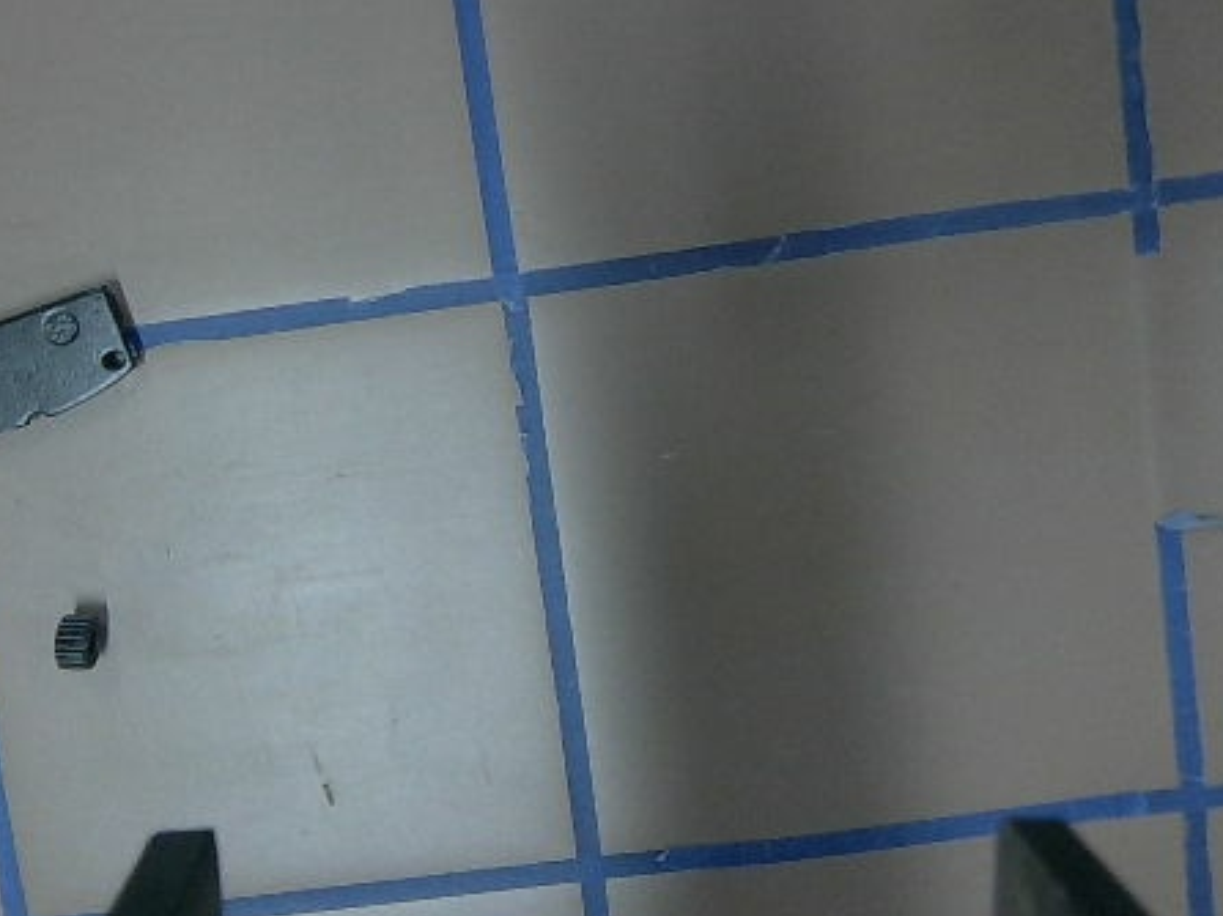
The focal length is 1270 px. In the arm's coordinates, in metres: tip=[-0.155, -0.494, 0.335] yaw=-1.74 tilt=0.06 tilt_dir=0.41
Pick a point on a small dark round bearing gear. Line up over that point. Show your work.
Small dark round bearing gear: pixel (83, 634)
Where the gripper would land: (571, 487)
Error right in the picture ≈ -0.194 m
Error up in the picture ≈ -0.053 m
Picture right, in the arm's axes = (cos(yaw), sin(yaw)) = (cos(-1.74), sin(-1.74)) = (-0.168, -0.986)
Picture up, in the arm's axes = (-sin(yaw), cos(yaw)) = (0.986, -0.168)
Move = error right × picture right + error up × picture up = -0.194 × (-0.168, -0.986) + (-0.053) × (0.986, -0.168) = (-0.020, 0.200) m
New position = tip + move = (-0.155, -0.494) + (-0.020, 0.200) = (-0.175, -0.294) m
Length of the move = √((-0.020)² + 0.200²) = 0.201 m
Already lined up (within 0.02 m)? 0.201 ≥ 0.02, so no
